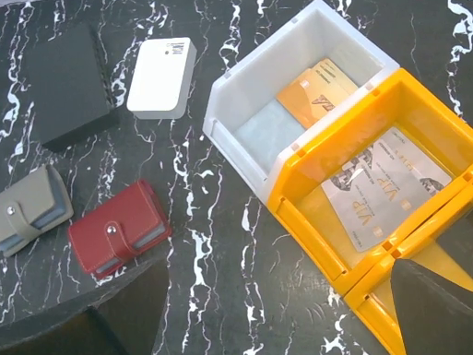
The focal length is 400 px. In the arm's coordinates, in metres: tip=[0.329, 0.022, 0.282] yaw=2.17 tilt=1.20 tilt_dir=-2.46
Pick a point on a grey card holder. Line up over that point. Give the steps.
Grey card holder: pixel (31, 207)
Spot straight below the gripper: (333, 315)
Gap right in the image ≈ -0.348 m
Gap up in the image ≈ 0.131 m
Image right, in the arm's axes = (cos(yaw), sin(yaw)) = (cos(2.17), sin(2.17)) = (-0.564, 0.826)
Image up, in the arm's axes = (-sin(yaw), cos(yaw)) = (-0.826, -0.564)
Move = gap right · image right + gap up · image up = -0.348 · (-0.564, 0.826) + 0.131 · (-0.826, -0.564) = (0.088, -0.361) m
Goal = tip + move = (0.329, 0.022) + (0.088, -0.361) = (0.417, -0.339) m
Distance to move = √(0.088² + (-0.361)²) = 0.372 m
Lined up already (within 0.02 m)? 0.372 ≥ 0.02, so no
